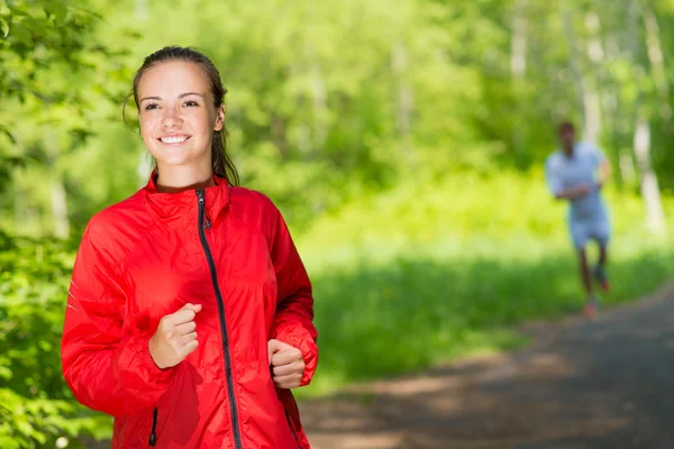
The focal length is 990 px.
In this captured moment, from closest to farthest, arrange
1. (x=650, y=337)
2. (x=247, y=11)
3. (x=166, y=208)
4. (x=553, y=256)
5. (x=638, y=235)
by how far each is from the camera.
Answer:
(x=166, y=208) → (x=650, y=337) → (x=553, y=256) → (x=638, y=235) → (x=247, y=11)

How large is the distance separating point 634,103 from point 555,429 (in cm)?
2531

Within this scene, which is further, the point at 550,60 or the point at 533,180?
the point at 550,60

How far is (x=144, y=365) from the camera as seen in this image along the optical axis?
2156 mm

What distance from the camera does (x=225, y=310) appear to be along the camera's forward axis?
2.28 meters

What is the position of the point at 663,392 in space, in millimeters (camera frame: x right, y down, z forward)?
(2626, 1351, 7953)

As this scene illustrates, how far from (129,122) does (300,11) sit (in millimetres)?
25678

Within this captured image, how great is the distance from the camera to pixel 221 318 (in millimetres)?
2270

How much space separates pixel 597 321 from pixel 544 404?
4.33 m

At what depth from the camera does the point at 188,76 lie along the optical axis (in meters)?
2.47

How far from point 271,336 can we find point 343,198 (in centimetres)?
2896

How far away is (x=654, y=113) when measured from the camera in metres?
37.8

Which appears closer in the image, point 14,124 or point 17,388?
point 17,388

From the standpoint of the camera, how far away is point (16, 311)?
12.7 ft

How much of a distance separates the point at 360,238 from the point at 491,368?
50.2 ft

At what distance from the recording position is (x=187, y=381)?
226 cm

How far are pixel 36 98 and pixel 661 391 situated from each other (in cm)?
563

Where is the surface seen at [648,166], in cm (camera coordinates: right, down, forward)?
(876, -163, 2777)

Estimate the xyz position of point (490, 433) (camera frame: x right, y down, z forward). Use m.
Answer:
(1.12, 1.53, 7.21)

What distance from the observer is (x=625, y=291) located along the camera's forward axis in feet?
47.3

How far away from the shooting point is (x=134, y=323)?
2.28 meters

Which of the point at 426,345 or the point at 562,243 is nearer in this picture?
the point at 426,345

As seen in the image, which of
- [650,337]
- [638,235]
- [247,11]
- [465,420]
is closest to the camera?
[465,420]
